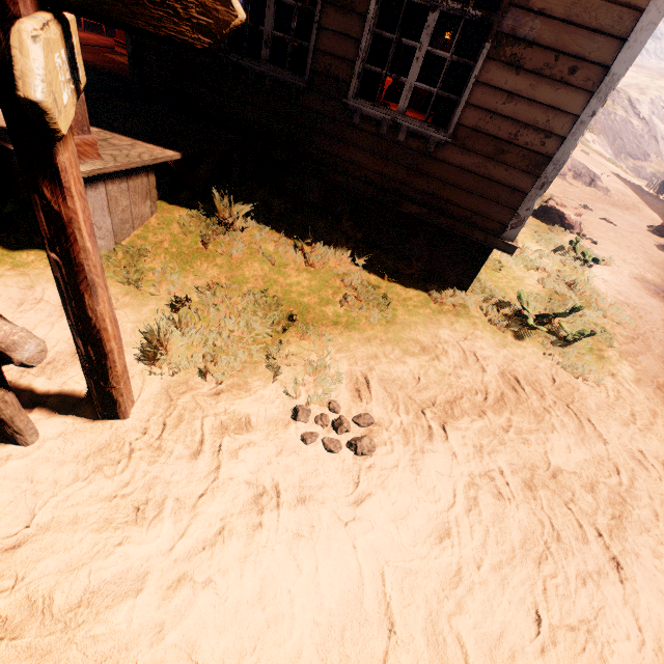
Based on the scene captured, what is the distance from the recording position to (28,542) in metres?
1.80

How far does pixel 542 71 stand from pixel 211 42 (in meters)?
3.94

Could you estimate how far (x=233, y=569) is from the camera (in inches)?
76.6

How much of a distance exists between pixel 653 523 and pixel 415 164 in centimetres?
457

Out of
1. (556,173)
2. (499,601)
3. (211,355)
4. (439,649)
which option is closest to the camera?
(439,649)

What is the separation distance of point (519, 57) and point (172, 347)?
15.1 feet

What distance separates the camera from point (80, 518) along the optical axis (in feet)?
6.33

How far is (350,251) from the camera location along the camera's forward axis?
462cm

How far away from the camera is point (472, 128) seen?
4.00 metres

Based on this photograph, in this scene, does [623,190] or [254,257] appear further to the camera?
[623,190]

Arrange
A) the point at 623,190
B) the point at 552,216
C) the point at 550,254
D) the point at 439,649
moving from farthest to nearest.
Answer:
the point at 623,190 → the point at 552,216 → the point at 550,254 → the point at 439,649

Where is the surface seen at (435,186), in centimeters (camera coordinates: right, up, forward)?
(140, 198, 450)

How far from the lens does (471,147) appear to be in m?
4.12

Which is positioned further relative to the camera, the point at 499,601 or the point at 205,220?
the point at 205,220

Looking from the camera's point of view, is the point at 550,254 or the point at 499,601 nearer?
the point at 499,601

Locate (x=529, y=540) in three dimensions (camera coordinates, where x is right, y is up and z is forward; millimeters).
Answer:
(1519, -1598, 2551)

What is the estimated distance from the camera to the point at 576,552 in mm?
2586

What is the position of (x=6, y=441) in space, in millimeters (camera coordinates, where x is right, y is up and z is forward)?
(-2067, -695, 2109)

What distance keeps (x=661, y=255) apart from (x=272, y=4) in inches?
539

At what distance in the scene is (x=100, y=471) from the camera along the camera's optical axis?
213 centimetres

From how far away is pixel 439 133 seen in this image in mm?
4129

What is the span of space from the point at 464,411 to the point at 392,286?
2.12m

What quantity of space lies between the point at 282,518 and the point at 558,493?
8.07 feet
